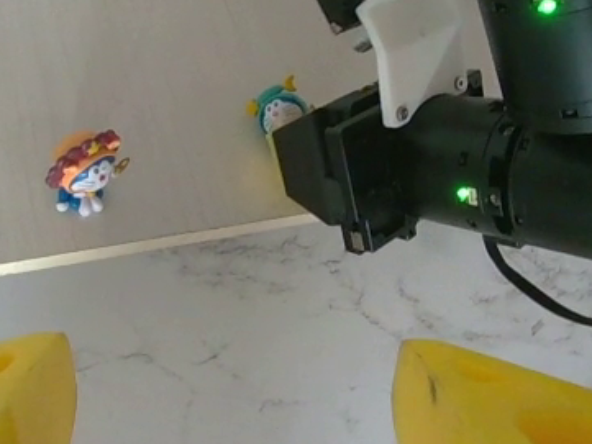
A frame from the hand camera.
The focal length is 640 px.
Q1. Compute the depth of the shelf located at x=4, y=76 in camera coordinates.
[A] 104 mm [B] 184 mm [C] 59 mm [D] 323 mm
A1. D

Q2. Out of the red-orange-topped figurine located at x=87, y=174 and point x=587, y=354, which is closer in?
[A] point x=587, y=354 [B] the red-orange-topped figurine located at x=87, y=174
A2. B

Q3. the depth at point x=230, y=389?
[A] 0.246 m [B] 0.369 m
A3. B

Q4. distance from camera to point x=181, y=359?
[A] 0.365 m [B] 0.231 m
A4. A

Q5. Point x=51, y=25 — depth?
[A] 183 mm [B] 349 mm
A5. B

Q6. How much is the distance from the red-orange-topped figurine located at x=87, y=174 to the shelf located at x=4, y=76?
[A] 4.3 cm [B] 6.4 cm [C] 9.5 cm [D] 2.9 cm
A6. C

